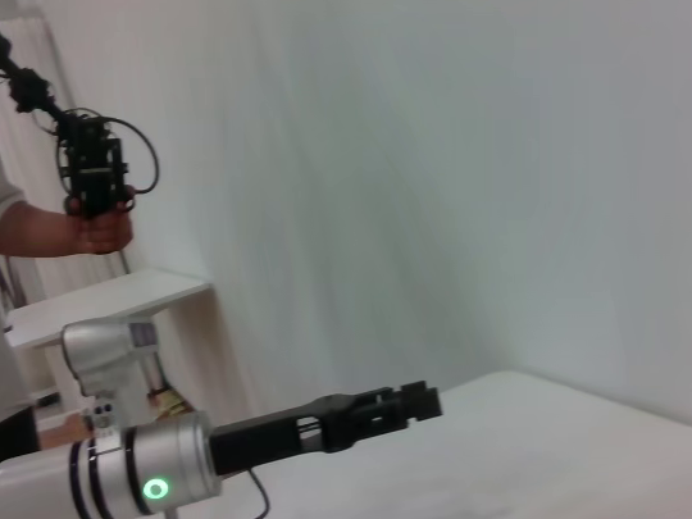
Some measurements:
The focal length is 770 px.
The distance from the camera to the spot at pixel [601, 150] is 27.7 inches.
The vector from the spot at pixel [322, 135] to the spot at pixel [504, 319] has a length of 17.5 inches.
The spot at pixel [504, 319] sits 36.0 inches from the camera.
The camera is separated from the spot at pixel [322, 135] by 47.1 inches.
